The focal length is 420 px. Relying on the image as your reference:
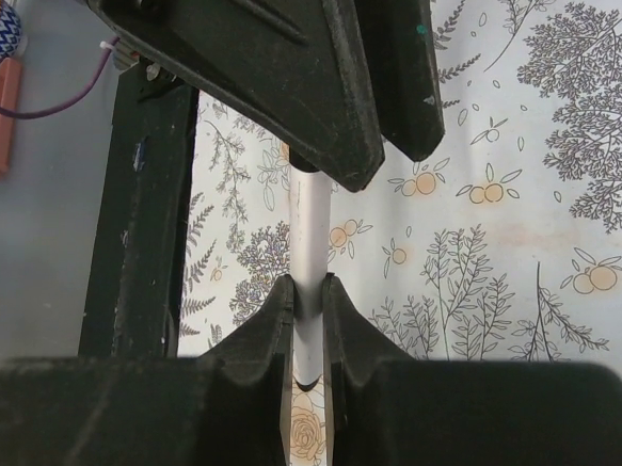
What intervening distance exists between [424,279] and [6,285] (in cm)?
52.6

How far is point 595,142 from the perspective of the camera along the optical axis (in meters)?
0.188

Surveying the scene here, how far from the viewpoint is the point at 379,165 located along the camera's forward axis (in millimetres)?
101

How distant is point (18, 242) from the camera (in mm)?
526

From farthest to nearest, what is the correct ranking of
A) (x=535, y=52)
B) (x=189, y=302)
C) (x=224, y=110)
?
(x=224, y=110) → (x=189, y=302) → (x=535, y=52)

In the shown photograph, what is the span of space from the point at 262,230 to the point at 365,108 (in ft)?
0.666

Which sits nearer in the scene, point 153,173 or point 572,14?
point 572,14

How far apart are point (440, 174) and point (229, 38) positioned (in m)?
0.154

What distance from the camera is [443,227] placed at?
220 millimetres

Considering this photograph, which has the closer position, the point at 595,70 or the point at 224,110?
the point at 595,70

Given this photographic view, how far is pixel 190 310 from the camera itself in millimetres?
313

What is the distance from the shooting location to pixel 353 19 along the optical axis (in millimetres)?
92

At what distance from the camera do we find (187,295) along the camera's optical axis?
1.044 ft

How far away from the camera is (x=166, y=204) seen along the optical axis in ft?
1.194

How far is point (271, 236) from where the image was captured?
0.286 metres

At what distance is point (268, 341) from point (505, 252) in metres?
0.151

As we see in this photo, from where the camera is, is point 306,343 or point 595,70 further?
point 595,70

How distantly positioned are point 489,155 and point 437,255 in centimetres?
5.8

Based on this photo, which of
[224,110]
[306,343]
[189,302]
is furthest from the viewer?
[224,110]

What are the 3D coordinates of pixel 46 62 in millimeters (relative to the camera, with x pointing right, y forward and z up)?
(-394, 621, 254)

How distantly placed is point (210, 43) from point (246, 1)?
0.63 inches

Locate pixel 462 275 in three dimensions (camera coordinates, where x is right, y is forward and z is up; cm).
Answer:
(7.6, 20.8, -2.1)

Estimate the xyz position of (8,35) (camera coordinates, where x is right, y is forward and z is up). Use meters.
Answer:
(-0.470, 0.648, 0.306)
